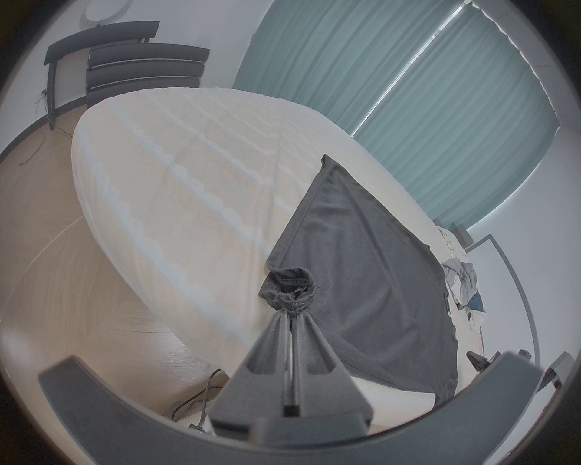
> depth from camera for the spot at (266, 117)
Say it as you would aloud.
thirty-nine centimetres
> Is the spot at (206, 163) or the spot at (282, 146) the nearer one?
the spot at (206, 163)
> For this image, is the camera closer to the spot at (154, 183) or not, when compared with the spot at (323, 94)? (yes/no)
yes
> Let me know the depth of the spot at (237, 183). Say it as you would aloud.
nineteen centimetres
